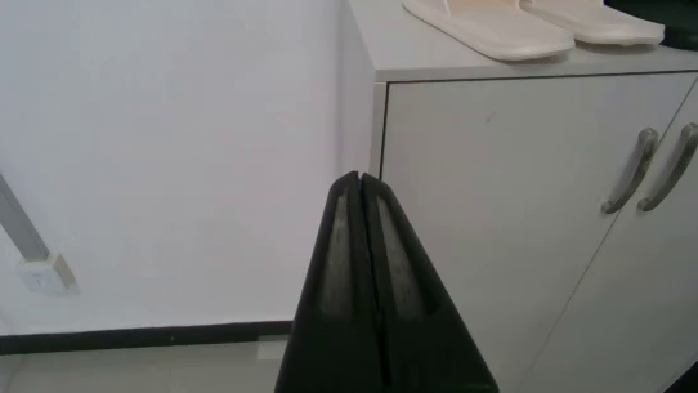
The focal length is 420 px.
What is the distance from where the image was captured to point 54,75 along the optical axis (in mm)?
493

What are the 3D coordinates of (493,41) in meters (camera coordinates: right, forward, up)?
(0.095, 0.284, 0.101)

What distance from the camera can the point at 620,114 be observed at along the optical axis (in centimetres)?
31.9

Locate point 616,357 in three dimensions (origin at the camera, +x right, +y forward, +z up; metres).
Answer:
(0.342, 0.552, -0.207)

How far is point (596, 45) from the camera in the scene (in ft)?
1.014

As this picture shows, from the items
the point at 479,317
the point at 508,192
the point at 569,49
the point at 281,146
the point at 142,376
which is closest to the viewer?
the point at 569,49

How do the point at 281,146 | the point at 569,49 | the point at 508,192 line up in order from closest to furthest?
the point at 569,49 < the point at 508,192 < the point at 281,146

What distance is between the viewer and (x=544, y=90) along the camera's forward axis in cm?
29.7

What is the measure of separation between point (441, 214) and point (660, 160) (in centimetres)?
17.9

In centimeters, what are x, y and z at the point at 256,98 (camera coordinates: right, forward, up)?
(-11.9, 54.1, 12.6)

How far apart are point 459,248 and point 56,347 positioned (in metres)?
0.832

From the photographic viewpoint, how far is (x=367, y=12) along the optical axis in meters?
0.374

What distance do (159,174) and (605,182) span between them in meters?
0.538

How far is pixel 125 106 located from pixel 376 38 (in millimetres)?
370

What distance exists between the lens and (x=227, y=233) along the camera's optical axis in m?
0.672

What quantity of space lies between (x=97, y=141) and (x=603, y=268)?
623mm

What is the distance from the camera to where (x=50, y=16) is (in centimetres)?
45.6

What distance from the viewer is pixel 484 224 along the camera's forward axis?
14.50 inches

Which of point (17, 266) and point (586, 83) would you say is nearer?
point (586, 83)

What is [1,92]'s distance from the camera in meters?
0.496

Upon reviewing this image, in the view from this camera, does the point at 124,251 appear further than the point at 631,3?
Yes

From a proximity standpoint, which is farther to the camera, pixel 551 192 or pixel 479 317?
pixel 479 317

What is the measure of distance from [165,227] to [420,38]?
50.6cm
